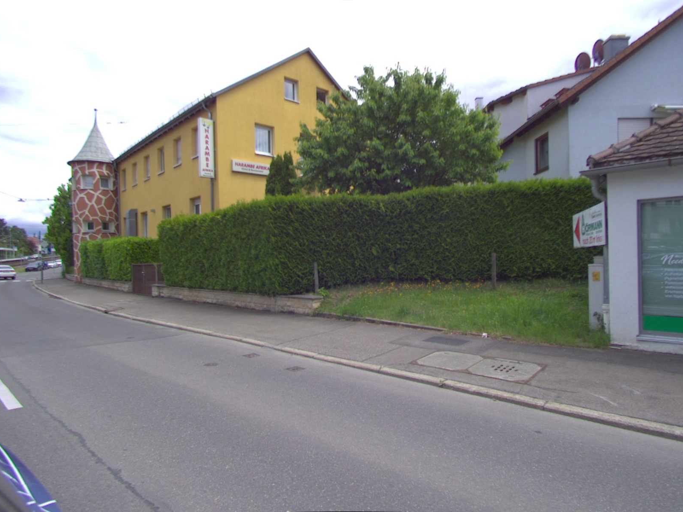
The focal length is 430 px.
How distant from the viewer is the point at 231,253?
41.6ft

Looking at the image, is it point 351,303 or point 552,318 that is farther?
point 351,303

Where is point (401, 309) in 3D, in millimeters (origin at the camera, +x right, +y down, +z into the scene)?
(1306, 1141, 9240)

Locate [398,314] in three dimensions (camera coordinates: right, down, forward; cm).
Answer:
(120, 119, 891)

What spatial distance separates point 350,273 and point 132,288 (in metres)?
14.0

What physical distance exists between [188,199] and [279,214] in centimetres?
1223

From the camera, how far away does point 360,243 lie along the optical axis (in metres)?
10.8

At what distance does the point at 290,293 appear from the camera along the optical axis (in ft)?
36.2

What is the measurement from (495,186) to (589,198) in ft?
7.29

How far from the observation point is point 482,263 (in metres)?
10.6

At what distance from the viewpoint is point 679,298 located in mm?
5763

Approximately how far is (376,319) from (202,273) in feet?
24.3

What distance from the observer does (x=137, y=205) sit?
27.5m

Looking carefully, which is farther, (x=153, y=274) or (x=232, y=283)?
(x=153, y=274)

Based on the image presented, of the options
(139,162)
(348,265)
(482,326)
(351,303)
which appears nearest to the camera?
(482,326)

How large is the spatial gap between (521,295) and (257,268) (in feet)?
21.8

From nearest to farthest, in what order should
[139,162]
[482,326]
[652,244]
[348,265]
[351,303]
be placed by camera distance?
[652,244] → [482,326] → [351,303] → [348,265] → [139,162]

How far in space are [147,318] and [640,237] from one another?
11.5m

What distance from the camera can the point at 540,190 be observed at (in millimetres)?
10275

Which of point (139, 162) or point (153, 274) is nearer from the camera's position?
point (153, 274)

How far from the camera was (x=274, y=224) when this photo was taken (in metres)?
10.9

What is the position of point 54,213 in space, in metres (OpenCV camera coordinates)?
(-26.84, -3.81, 40.41)

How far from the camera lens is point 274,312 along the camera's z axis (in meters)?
11.4
